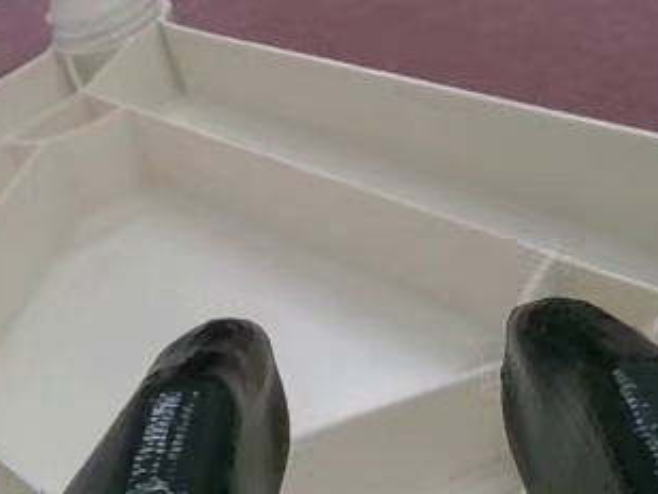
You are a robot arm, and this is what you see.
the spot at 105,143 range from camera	0.303 metres
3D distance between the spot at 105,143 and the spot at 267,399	0.235 metres
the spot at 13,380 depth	0.246 metres
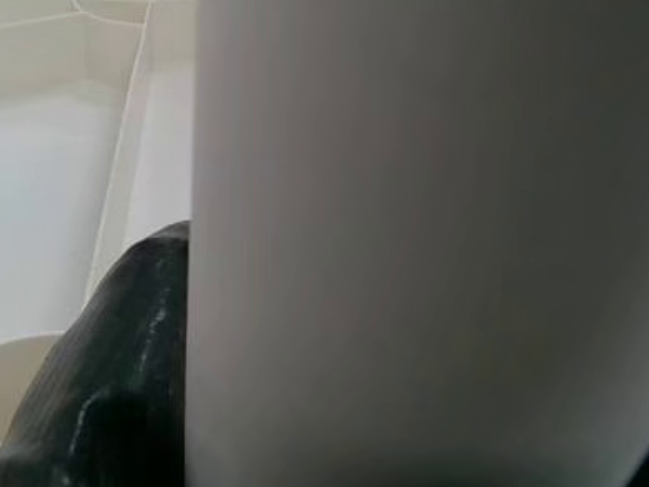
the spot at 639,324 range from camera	0.064 metres
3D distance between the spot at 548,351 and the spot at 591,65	0.026 metres
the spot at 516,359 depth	0.064 metres
